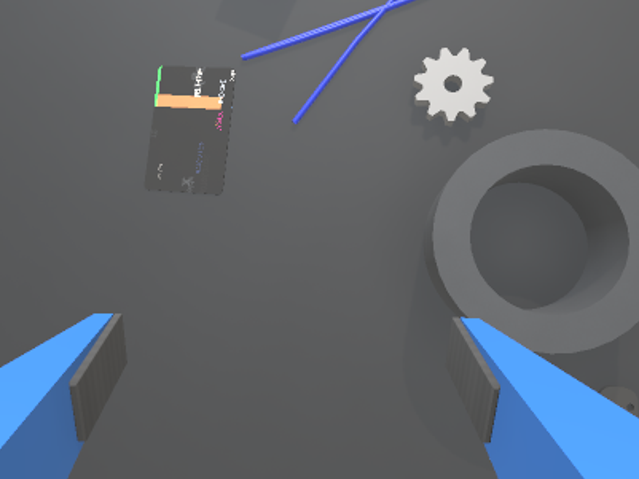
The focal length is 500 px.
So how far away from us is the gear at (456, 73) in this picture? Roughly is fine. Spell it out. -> thirty-one centimetres
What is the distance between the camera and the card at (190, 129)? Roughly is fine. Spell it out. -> thirty-three centimetres
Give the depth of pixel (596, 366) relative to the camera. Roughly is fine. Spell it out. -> thirty centimetres
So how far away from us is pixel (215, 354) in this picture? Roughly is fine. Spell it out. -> thirty-two centimetres
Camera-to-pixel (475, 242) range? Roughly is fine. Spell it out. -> thirty-one centimetres
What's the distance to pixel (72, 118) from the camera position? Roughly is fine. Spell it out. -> thirty-four centimetres
